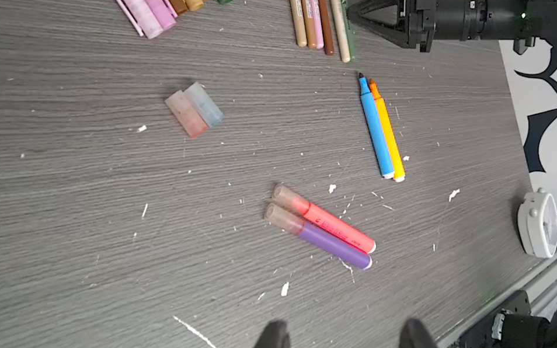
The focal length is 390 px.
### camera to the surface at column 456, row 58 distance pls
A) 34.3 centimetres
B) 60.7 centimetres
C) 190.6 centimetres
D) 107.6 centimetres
B) 60.7 centimetres

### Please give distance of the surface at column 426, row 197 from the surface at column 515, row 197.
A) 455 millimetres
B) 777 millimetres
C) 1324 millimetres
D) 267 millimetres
D) 267 millimetres

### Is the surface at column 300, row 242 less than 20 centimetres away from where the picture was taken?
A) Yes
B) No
B) No

